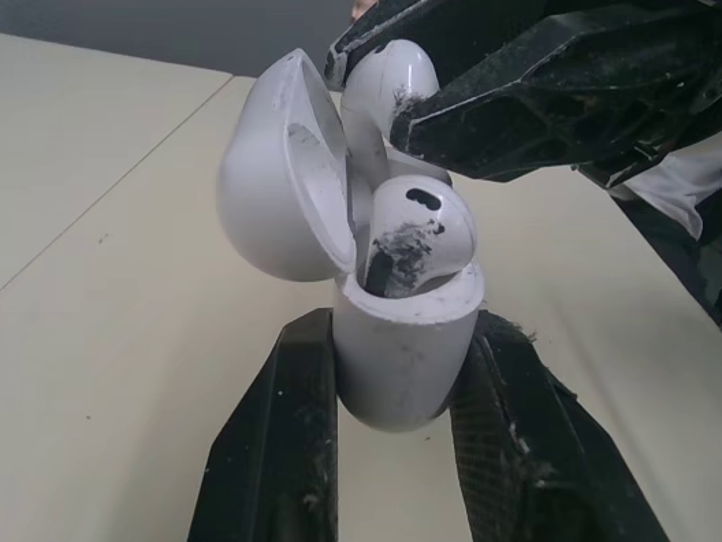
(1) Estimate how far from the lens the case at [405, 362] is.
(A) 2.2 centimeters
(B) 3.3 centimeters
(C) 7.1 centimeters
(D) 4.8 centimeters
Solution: C
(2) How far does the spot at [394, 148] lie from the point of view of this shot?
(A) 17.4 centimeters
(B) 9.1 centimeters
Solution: B
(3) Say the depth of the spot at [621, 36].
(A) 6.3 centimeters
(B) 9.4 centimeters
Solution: B
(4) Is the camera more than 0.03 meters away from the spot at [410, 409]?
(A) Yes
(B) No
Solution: A
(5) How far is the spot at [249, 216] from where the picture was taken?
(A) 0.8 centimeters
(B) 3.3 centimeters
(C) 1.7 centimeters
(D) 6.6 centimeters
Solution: D
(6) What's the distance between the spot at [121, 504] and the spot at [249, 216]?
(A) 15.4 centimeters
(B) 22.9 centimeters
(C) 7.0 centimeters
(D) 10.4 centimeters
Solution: A
